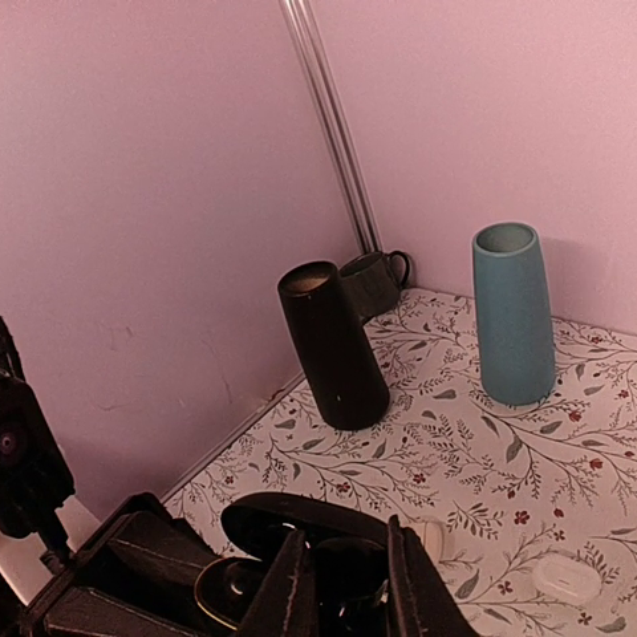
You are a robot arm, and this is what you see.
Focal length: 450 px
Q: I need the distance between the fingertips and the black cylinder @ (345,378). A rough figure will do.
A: approx. 45 centimetres
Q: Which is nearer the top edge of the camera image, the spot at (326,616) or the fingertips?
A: the fingertips
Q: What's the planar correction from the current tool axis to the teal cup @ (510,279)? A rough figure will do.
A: 16 centimetres right, 6 centimetres down
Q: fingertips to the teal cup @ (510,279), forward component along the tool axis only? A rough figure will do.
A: approx. 34 centimetres
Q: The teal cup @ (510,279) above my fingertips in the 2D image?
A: yes
